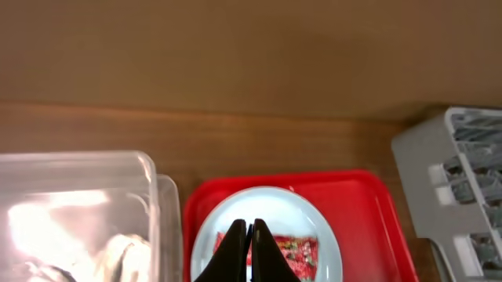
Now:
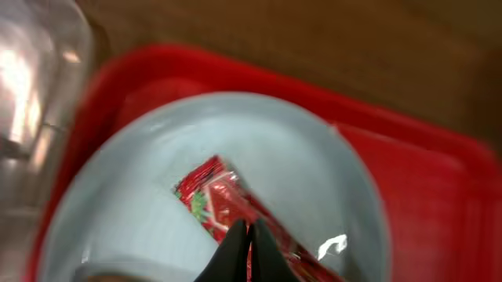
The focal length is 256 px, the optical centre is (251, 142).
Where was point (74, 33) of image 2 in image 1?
[170, 190]
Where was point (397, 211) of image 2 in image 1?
[337, 217]
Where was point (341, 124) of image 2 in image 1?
[294, 186]
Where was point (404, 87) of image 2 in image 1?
[318, 156]
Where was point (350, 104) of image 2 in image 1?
[293, 177]
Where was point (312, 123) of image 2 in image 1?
[279, 192]
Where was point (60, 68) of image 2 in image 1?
[169, 207]
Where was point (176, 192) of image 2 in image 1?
hidden
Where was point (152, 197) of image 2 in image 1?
hidden
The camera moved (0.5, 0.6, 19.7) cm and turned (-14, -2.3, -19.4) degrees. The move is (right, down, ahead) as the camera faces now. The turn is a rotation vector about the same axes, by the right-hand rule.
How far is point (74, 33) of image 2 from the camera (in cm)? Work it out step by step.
Same point in image 1: (170, 190)
Lens distortion: small
With the camera's turn undone = (170, 190) rotated by (14, 2.3, 19.4) degrees = (181, 100)
Parallax in x = 181 - 74 = 107 px
Pixels from centre = 181 - 251 = -70 px
Depth = (focal length * move right - pixels from centre * move ahead) / parallax = (256 * 0.5 - (-70) * 19.7) / 107 = (128 - (-1379)) / 107 = 1507 / 107 = 14.1 cm
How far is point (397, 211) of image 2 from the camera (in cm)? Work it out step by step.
Same point in image 1: (337, 217)
Lens distortion: small
With the camera's turn undone = (337, 217) rotated by (14, 2.3, 19.4) degrees = (325, 179)
Parallax in x = 325 - 397 = -72 px
Pixels from centre = 325 - 251 = 74 px
Depth = (focal length * move right - pixels from centre * move ahead) / parallax = (256 * 0.5 - 74 * 19.7) / (-72) = (128 - 1457.8) / (-72) = -1329.8 / (-72) = 18.5 cm
